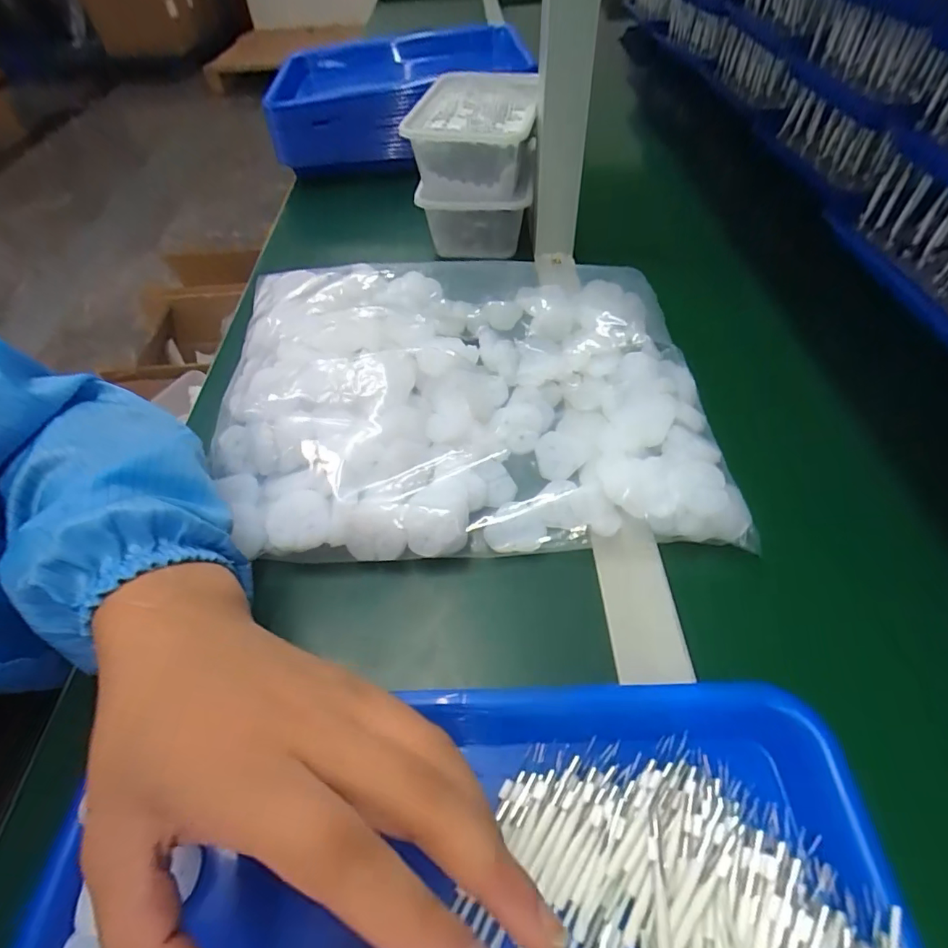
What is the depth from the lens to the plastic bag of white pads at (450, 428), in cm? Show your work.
Edge pixels: (208, 459), (717, 442)
Real span parallel to the image plane ≈ 37.6 cm
Span in pixels = √((717 - 208)² + (459 - 442)²) = 509 px
Focal length ≈ 510 px
Depth = focal length × real span / span in pixels = 510 × 37.6 / 509 = 37.7 cm
